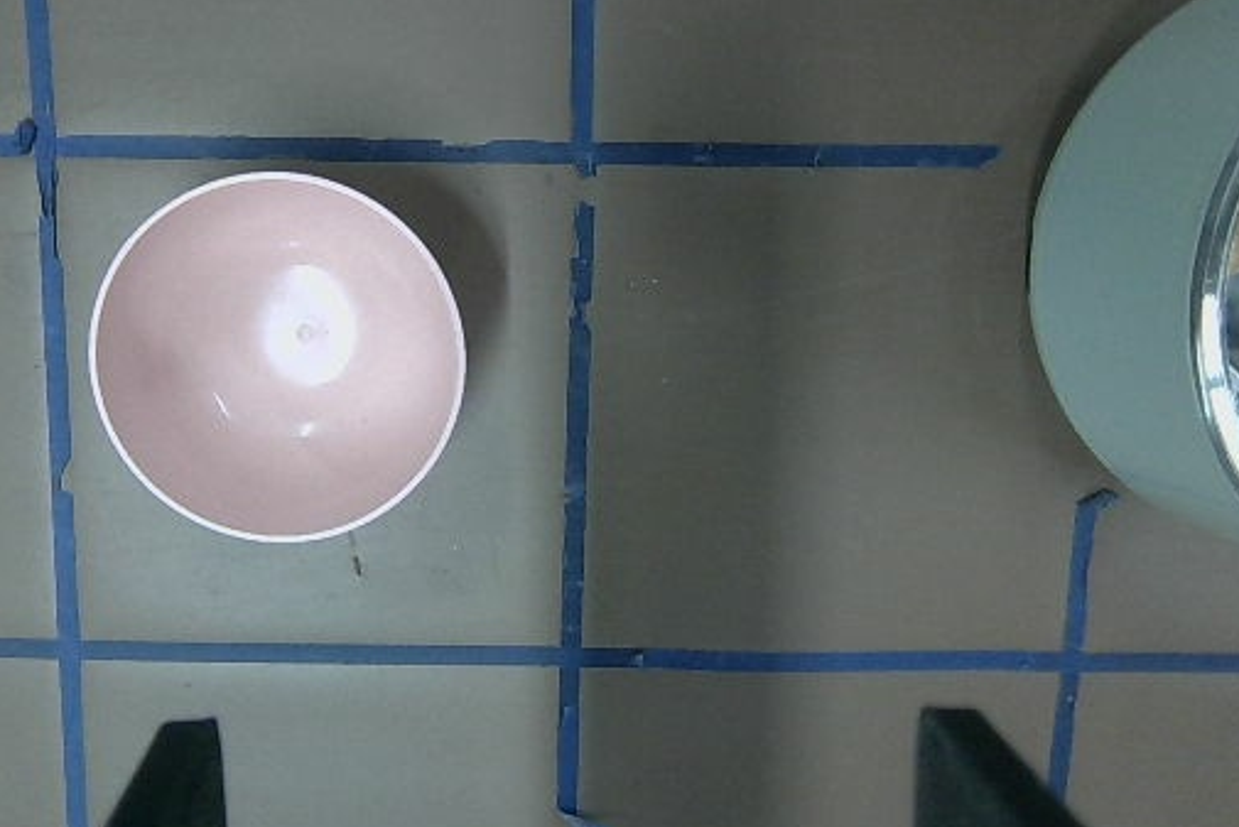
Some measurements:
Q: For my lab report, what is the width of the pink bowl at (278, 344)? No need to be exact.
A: Roughly 15 centimetres.
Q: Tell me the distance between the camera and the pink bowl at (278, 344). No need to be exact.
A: Roughly 51 centimetres.
